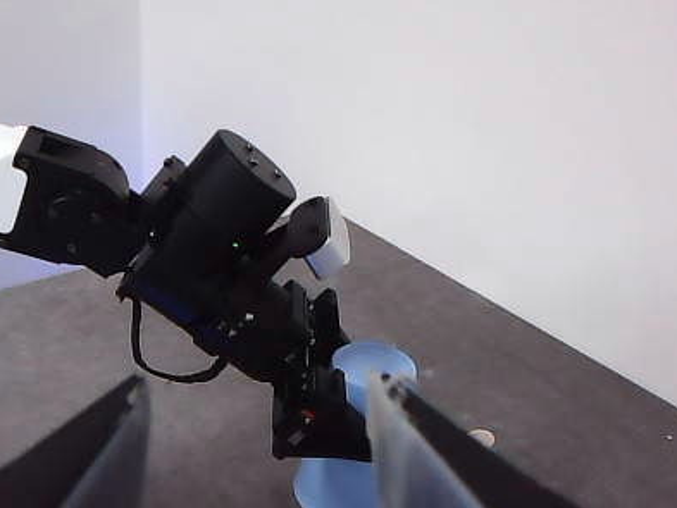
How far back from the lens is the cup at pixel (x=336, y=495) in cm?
52.0cm
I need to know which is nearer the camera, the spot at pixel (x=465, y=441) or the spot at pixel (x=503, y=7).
the spot at pixel (x=465, y=441)
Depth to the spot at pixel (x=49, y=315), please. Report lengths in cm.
91.6cm
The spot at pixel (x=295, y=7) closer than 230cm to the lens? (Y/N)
Y
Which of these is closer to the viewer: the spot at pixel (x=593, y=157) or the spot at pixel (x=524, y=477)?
the spot at pixel (x=524, y=477)
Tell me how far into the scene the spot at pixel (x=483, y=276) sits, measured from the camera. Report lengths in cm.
105.3cm
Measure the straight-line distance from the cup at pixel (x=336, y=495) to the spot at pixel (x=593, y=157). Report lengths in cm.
53.7cm
